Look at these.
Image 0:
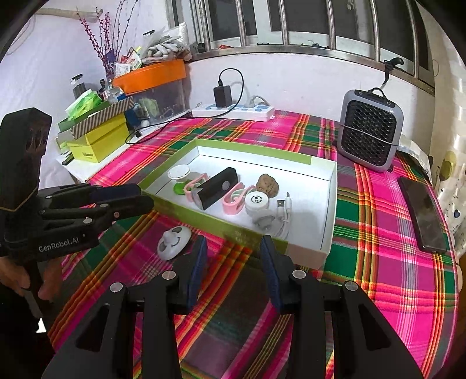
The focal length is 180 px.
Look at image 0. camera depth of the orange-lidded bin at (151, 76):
42.8 cm
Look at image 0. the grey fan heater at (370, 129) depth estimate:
21.9 cm
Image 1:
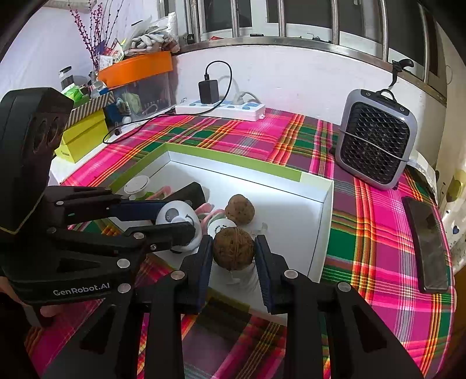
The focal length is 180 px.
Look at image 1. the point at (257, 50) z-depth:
36.8 cm
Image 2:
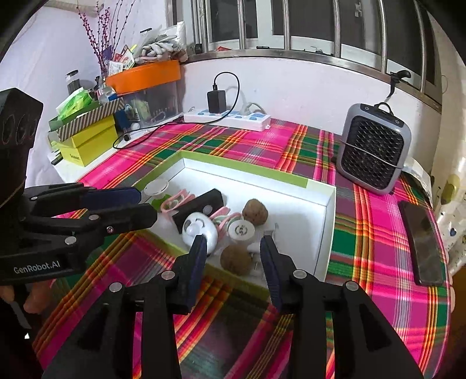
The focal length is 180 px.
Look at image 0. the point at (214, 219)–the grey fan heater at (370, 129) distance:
28.7 cm
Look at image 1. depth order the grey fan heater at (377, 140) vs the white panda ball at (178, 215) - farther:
the grey fan heater
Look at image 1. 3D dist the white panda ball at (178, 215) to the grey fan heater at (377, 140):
26.2 cm
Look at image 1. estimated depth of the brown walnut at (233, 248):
10.6 cm
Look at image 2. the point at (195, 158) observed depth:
28.0 cm
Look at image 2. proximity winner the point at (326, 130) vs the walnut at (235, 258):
the walnut at (235, 258)
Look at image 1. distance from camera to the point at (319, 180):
18.1 cm
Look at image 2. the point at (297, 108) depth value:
45.1 cm
